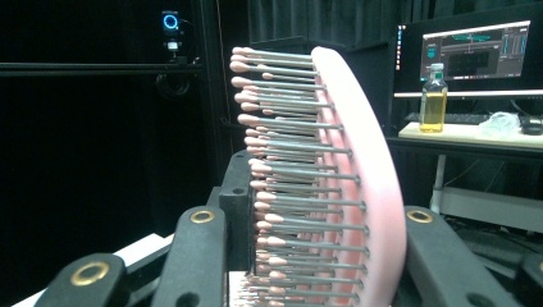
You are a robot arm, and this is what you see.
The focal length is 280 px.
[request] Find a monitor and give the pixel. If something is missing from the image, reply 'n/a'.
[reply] x=474, y=51
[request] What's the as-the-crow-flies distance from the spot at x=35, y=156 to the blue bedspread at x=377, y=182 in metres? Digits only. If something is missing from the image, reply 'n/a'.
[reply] n/a
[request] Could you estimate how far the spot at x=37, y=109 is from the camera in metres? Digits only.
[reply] 0.89
